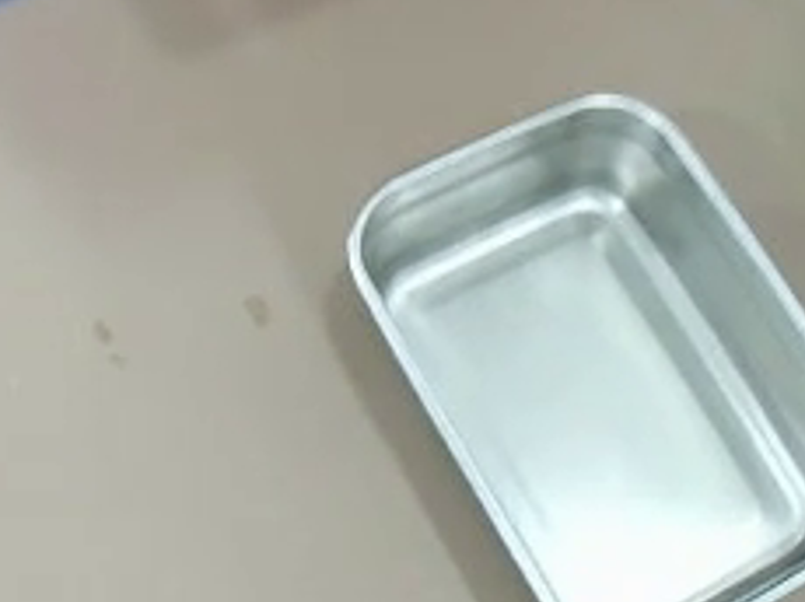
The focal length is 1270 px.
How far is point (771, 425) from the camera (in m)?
0.461
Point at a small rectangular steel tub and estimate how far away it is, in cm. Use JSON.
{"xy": [638, 400], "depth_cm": 46.0}
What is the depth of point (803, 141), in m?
0.496
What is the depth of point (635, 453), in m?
0.455
